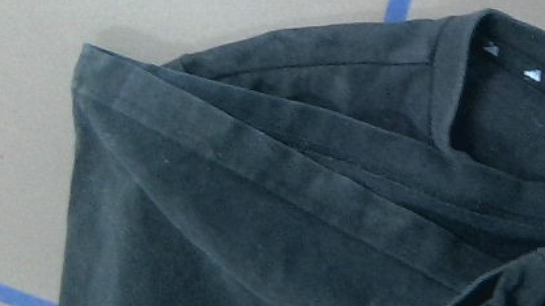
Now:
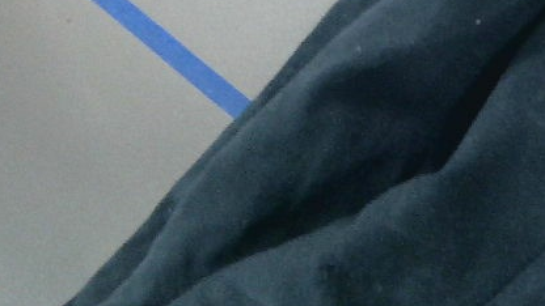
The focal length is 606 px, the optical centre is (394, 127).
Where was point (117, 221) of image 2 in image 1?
out of view
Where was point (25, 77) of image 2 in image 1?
out of view
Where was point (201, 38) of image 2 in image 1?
out of view
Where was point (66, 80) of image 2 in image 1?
out of view
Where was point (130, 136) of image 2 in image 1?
out of view
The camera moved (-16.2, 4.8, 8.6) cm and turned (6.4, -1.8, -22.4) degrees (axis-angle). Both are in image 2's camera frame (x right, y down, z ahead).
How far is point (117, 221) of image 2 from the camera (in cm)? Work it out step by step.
Same point in image 1: out of view, so can't triangulate
Depth: about 24.4 cm
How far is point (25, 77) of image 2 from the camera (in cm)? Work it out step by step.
Same point in image 1: out of view, so can't triangulate
Depth: about 26.0 cm
